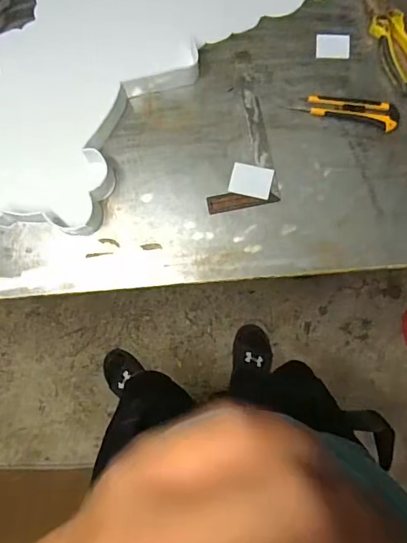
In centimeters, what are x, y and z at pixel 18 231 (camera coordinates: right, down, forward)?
(-30.2, -6.6, 73.9)

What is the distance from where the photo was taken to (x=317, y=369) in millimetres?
1401

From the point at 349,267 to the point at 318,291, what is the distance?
0.788 meters

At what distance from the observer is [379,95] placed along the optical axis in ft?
2.415

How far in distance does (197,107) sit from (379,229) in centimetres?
34.7

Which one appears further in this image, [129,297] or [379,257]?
[129,297]

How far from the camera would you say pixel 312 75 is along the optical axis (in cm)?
74.4

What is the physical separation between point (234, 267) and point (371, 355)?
3.094 feet

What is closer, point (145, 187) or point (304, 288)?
point (145, 187)

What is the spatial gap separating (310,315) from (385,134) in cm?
84.9

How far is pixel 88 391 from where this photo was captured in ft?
4.840

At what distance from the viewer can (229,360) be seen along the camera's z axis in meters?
1.470

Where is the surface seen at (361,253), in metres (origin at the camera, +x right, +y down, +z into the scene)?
(0.242, -0.028, 0.715)

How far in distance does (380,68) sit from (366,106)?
7.5 cm

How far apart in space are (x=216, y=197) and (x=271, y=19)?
1.024 ft

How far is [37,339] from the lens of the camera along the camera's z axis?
149.6 cm

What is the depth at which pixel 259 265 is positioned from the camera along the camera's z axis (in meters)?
0.718

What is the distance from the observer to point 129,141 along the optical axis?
742 mm

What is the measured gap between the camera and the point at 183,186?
0.732m

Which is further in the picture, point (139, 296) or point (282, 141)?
point (139, 296)

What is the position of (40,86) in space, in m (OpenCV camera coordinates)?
(-0.282, -0.320, 0.775)
